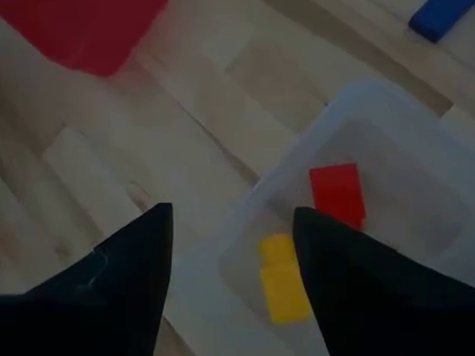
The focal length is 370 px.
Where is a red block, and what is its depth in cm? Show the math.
Position in the image: (334, 180)
Edge pixels: (315, 203), (362, 194)
Size in pixels = sqrt((362 - 315)^2 + (203 - 194)^2) = 48 px
Actual size: about 3.1 cm
Depth = focal length * actual size / size in pixels = 370 * 3.1 / 48 = 23.9 cm
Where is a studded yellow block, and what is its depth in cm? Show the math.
Position in the image: (289, 306)
Edge pixels: (270, 237), (293, 322)
Size in pixels = sqrt((293 - 270)^2 + (322 - 237)^2) = 88 px
Actual size: about 5.9 cm
Depth = focal length * actual size / size in pixels = 370 * 5.9 / 88 = 24.8 cm
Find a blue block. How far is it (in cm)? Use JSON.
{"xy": [426, 24], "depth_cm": 26.9}
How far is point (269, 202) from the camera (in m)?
0.301
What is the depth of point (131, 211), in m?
0.336
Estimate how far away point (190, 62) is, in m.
0.335
